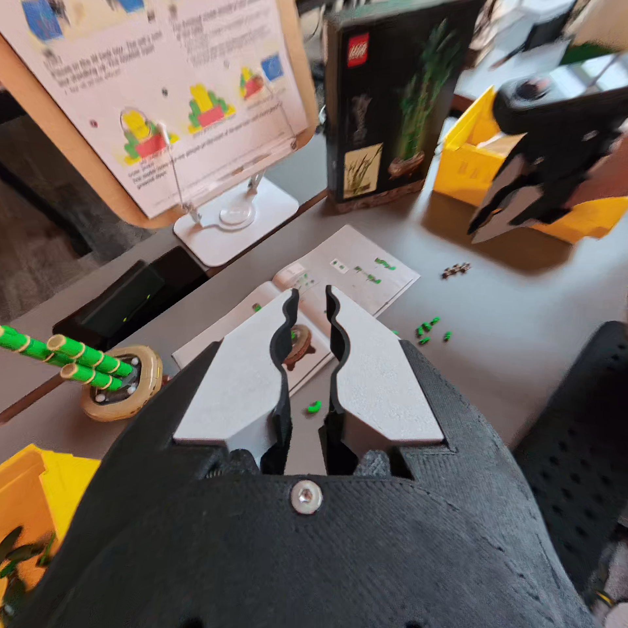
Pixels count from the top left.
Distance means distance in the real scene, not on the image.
What distance separates the spot at (108, 120) from the spot at (597, 309)? A rough figure will do.
About 70 cm.
How far away does the spot at (597, 309) sit from the point where this was shot? A rough figure will do.
About 40 cm.
is the spot at (519, 262) further away than 90 cm from cam
Reply YES or NO.
NO.
